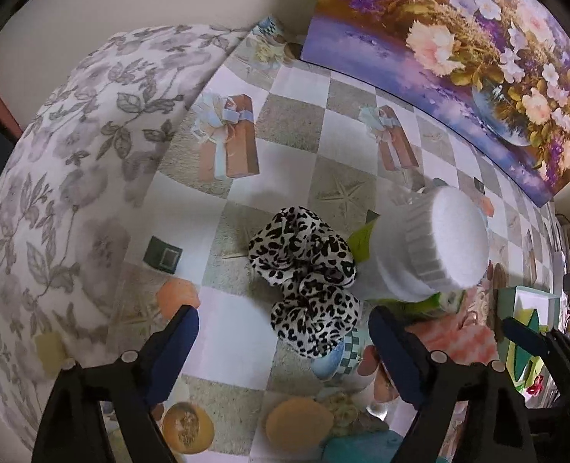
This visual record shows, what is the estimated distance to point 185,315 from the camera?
0.094m

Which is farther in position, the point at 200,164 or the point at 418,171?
the point at 418,171

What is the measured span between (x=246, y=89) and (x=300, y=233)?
171 millimetres

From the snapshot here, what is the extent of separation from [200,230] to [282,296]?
0.254 feet

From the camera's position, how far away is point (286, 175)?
0.196 m

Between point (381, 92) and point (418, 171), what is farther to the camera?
point (381, 92)

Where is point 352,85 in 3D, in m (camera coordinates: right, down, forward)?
(0.086, -0.188, 0.254)

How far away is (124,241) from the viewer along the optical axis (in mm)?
158

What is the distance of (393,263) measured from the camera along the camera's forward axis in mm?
111

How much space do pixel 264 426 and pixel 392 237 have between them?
6.44 inches

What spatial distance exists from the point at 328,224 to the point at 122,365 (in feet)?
0.557

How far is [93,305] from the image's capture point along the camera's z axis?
137 mm

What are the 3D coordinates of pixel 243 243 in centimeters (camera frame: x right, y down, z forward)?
(-3.1, 0.9, 17.3)

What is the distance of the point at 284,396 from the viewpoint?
0.478 ft

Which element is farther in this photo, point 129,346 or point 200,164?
point 200,164

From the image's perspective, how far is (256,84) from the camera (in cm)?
21.9

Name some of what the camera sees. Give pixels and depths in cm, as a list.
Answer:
- leopard-print scrunchie (306, 276): 14.4 cm
- white-capped bottle (433, 245): 8.4 cm

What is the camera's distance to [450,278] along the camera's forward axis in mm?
82
